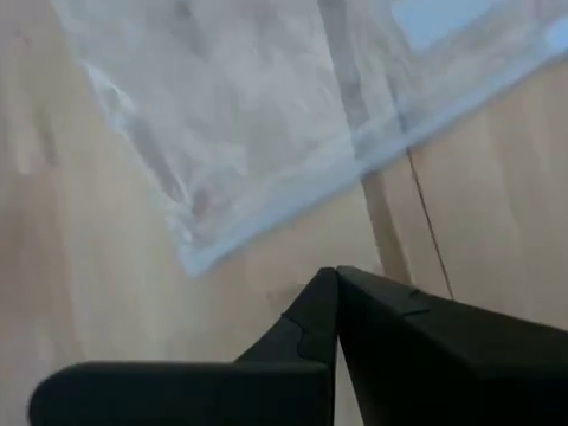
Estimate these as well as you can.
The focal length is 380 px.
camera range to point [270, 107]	139 millimeters
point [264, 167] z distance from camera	138 millimeters
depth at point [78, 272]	152 millimeters
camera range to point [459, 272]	121 millimeters
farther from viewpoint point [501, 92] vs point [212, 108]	Point [212, 108]
